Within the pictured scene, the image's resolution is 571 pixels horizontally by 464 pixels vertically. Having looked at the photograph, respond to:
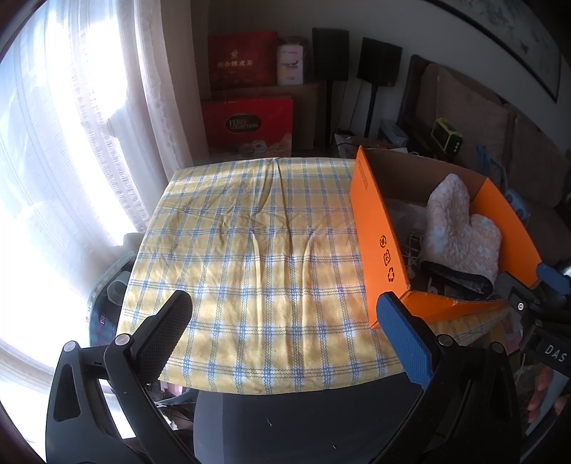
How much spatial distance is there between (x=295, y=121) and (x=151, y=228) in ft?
2.087

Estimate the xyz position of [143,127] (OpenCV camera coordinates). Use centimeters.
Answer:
(-33.1, -24.2, 40.2)

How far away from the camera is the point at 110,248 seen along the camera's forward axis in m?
0.416

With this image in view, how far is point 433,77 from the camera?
0.680m

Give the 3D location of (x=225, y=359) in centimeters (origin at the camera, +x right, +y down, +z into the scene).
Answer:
(-6.1, 13.4, 19.5)

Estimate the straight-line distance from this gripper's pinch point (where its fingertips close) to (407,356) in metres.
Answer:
0.082

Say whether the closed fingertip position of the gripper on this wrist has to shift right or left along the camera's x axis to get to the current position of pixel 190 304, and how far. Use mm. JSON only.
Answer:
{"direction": "left", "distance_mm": 46}

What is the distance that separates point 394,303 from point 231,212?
295mm

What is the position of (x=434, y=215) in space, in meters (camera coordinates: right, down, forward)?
(0.203, -0.019, 0.246)

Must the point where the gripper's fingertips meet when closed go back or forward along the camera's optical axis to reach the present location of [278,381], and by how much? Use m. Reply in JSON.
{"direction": "forward", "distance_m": 0.049}

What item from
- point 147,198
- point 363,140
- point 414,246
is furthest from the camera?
point 363,140

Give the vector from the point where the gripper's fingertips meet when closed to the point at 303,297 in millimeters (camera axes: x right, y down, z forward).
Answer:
(23, 43, 115)

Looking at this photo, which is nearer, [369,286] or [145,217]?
[369,286]

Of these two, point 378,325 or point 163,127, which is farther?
point 163,127

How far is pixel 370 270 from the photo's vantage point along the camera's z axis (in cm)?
23.6

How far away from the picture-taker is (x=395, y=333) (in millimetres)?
79

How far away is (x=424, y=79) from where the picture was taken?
0.736 meters

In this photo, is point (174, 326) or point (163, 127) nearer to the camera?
point (174, 326)

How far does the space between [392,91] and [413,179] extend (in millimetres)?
934

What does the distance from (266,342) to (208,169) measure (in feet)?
1.178

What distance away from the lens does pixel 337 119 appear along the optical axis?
3.411 ft

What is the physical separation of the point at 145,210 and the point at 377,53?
3.373 feet

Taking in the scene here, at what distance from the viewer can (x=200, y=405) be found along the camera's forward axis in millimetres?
175

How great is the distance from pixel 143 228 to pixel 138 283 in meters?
0.323

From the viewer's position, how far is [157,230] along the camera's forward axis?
1.049 ft

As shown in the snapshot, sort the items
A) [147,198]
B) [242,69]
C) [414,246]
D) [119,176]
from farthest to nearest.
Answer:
[242,69] > [147,198] > [119,176] > [414,246]

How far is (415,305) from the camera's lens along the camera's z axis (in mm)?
159
